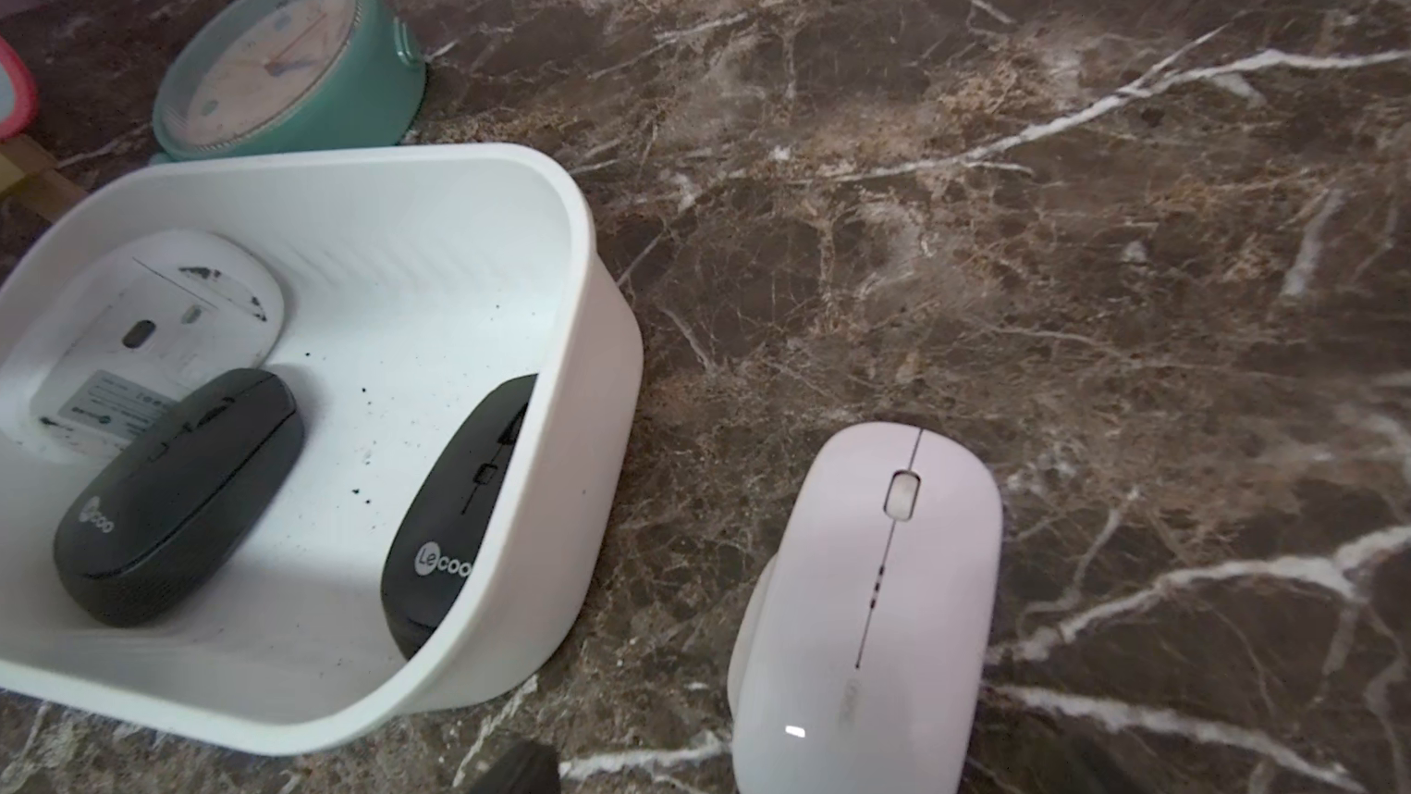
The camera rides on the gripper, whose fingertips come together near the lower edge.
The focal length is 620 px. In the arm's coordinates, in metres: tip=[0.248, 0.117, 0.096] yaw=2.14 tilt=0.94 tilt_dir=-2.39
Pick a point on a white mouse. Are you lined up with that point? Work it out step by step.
White mouse: at (856, 663)
Where the gripper would land if lowered straight down: (851, 768)
Offset right in the image ≈ 0.003 m
Offset up in the image ≈ 0.022 m
Image right, in the arm's axes = (cos(yaw), sin(yaw)) = (cos(2.14), sin(2.14)) = (-0.539, 0.842)
Image up, in the arm's axes = (-sin(yaw), cos(yaw)) = (-0.842, -0.539)
Move = offset right · image right + offset up · image up = 0.003 · (-0.539, 0.842) + 0.022 · (-0.842, -0.539) = (-0.020, -0.009) m
Target = tip + move = (0.248, 0.117) + (-0.020, -0.009) = (0.228, 0.108) m
Length of the move = √((-0.020)² + (-0.009)²) = 0.022 m
Lined up (within 0.02 m)? 0.022 ≥ 0.02, so no
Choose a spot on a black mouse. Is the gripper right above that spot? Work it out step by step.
Black mouse: at (165, 509)
Where the gripper would land if lowered straight down: (851, 768)
Offset right in the image ≈ -0.245 m
Offset up in the image ≈ 0.074 m
Image right, in the arm's axes = (cos(yaw), sin(yaw)) = (cos(2.14), sin(2.14)) = (-0.539, 0.842)
Image up, in the arm's axes = (-sin(yaw), cos(yaw)) = (-0.842, -0.539)
Move = offset right · image right + offset up · image up = -0.245 · (-0.539, 0.842) + 0.074 · (-0.842, -0.539) = (0.070, -0.246) m
Target = tip + move = (0.248, 0.117) + (0.070, -0.246) = (0.318, -0.129) m
Length of the move = √(0.070² + (-0.246)²) = 0.256 m
Lined up (within 0.02 m)? 0.256 ≥ 0.02, so no
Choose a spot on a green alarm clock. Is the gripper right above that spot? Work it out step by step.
Green alarm clock: at (301, 69)
Where the gripper would land if lowered straight down: (851, 768)
Offset right in the image ≈ -0.260 m
Offset up in the image ≈ 0.282 m
Image right, in the arm's axes = (cos(yaw), sin(yaw)) = (cos(2.14), sin(2.14)) = (-0.539, 0.842)
Image up, in the arm's axes = (-sin(yaw), cos(yaw)) = (-0.842, -0.539)
Move = offset right · image right + offset up · image up = -0.260 · (-0.539, 0.842) + 0.282 · (-0.842, -0.539) = (-0.097, -0.371) m
Target = tip + move = (0.248, 0.117) + (-0.097, -0.371) = (0.151, -0.254) m
Length of the move = √((-0.097)² + (-0.371)²) = 0.383 m
Lined up (within 0.02 m)? 0.383 ≥ 0.02, so no
